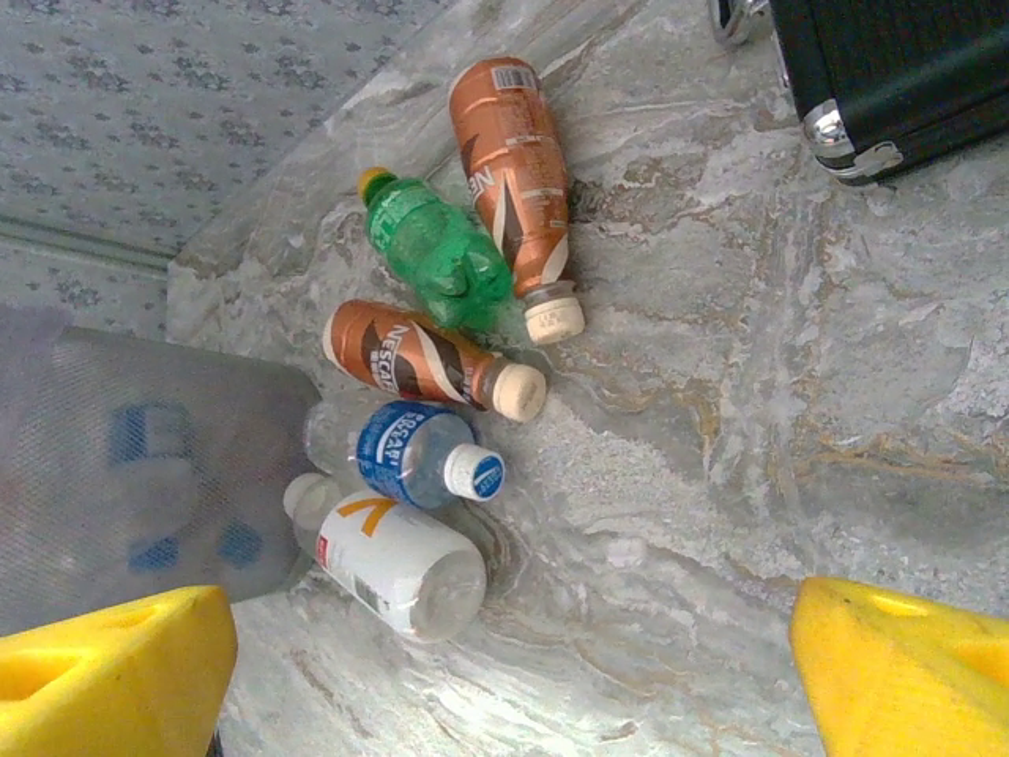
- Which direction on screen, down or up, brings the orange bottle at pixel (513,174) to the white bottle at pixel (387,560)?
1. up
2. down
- 2
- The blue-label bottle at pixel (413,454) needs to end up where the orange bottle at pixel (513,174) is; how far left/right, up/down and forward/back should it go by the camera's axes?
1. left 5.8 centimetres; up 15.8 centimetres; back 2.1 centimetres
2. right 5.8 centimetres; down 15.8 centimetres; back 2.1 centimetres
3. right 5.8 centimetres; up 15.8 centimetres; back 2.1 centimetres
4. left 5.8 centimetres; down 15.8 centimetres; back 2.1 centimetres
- 3
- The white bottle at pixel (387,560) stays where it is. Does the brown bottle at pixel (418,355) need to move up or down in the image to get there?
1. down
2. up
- 1
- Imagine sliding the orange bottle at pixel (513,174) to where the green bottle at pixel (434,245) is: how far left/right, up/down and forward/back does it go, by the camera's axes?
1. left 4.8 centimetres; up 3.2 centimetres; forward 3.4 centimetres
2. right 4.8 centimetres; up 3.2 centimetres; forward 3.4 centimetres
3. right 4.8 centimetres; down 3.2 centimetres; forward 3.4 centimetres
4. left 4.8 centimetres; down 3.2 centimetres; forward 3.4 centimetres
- 4
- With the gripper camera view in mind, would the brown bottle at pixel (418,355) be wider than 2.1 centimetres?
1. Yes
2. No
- 1
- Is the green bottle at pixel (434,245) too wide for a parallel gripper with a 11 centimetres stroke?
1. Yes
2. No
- 2
